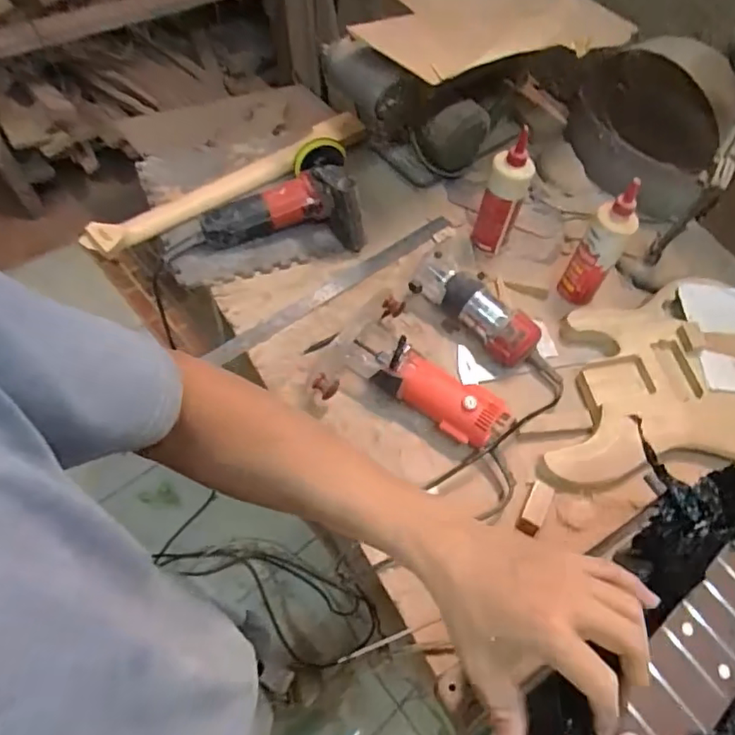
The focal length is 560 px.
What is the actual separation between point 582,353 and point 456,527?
1.873 ft

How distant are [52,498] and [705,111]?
1.297 metres

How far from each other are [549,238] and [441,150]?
0.264m

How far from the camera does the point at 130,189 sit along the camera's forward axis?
172.5 centimetres

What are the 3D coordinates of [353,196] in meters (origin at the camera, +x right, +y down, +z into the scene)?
(-0.016, -0.259, 0.838)

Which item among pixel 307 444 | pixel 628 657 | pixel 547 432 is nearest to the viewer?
pixel 628 657

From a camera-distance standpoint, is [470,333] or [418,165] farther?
[418,165]

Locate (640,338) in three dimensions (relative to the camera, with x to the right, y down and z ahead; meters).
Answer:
(0.444, -0.048, 0.847)

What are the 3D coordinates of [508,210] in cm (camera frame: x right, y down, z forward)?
(23.9, -26.1, 89.0)

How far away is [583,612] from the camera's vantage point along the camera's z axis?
33.5 centimetres

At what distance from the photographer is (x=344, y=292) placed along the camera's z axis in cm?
90.4

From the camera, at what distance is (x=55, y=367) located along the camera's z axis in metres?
0.300

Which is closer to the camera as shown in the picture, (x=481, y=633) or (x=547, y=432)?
(x=481, y=633)

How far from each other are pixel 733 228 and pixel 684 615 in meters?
0.920

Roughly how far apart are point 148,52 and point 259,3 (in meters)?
0.384

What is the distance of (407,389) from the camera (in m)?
0.780

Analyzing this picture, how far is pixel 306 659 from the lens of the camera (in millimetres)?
1271

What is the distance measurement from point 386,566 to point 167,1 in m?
1.352

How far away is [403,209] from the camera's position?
100.3 centimetres

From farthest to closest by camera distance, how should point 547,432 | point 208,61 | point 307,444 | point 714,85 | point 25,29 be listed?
point 208,61 → point 25,29 → point 714,85 → point 547,432 → point 307,444

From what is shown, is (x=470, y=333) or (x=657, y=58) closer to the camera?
(x=470, y=333)

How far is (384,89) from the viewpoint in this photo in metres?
0.778

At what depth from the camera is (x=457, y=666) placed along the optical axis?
62.5 cm
